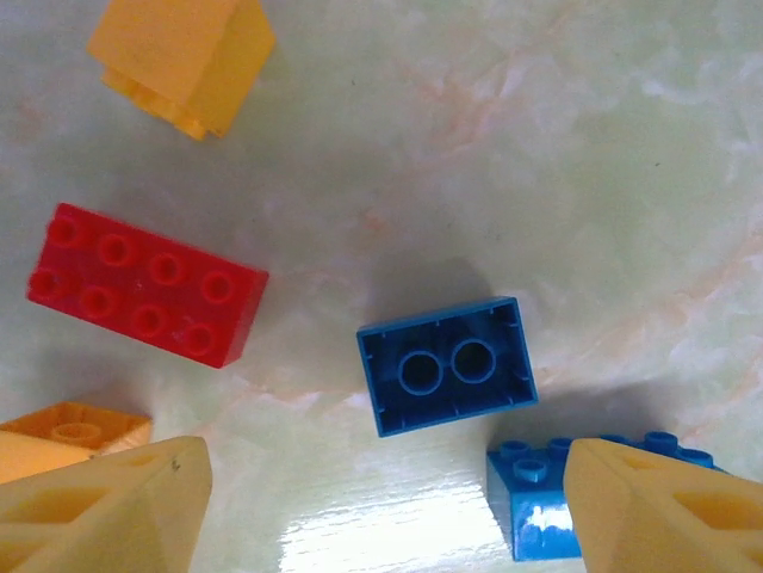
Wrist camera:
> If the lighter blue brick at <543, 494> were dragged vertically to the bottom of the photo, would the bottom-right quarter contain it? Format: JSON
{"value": "yes"}
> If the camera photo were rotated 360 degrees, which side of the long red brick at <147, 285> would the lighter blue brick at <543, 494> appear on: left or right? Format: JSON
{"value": "right"}
